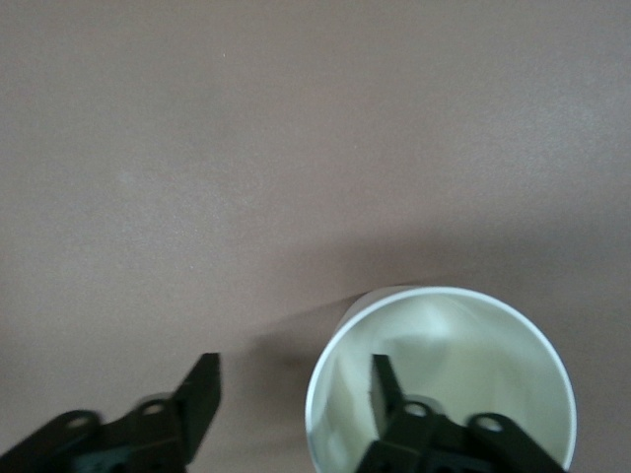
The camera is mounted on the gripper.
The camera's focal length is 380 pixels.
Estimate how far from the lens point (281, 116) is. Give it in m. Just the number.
0.195
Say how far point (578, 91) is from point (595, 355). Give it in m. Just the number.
0.133
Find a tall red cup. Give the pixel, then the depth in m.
no tall red cup in this image
